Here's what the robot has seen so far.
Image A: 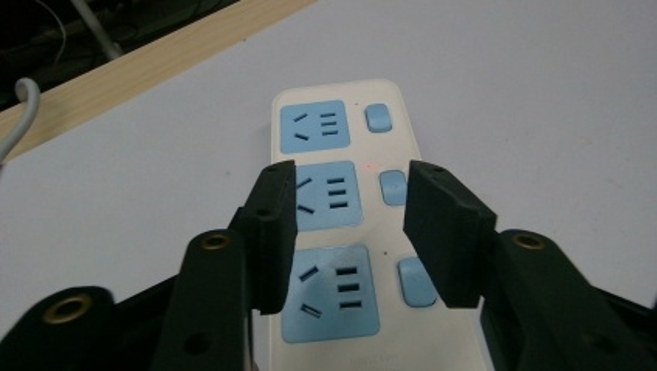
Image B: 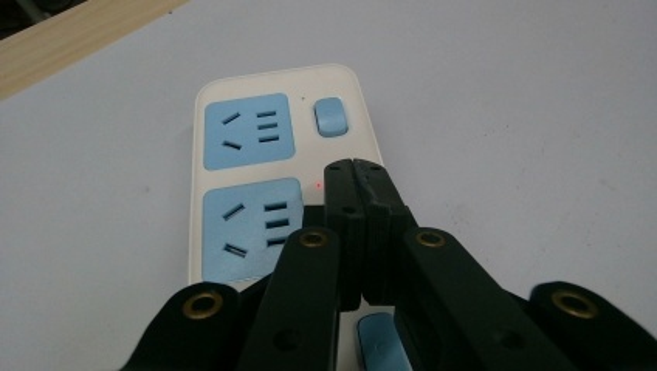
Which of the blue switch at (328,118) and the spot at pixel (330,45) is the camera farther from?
The spot at pixel (330,45).
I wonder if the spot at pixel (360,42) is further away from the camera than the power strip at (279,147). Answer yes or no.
Yes.
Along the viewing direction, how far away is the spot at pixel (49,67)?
22.6 cm.
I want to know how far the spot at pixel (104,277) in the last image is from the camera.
13.5 cm.
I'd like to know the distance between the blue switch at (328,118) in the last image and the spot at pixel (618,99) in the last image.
15.3 cm.
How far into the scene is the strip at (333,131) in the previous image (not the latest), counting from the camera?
16.9 cm.
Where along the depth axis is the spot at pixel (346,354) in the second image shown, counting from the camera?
9.3 cm.
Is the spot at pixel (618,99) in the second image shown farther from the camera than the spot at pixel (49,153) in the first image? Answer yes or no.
No.
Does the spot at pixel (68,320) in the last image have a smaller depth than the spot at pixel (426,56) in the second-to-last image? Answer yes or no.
Yes.
